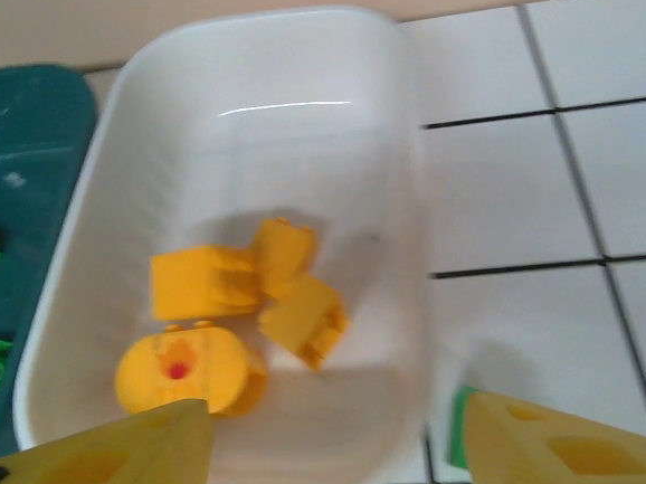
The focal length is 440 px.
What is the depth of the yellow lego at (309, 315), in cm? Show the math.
Physical size ≈ 3.1 cm
Edges: (285, 348), (329, 288)
Size in the image = √((329 - 285)² + (348 - 288)²) = 74 px
Depth = focal length · physical size / size in the image = 440 · 3.1 / 74 = 18.4 cm
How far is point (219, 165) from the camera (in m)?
0.287
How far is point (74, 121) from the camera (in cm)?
27.9
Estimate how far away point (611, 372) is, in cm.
20.2
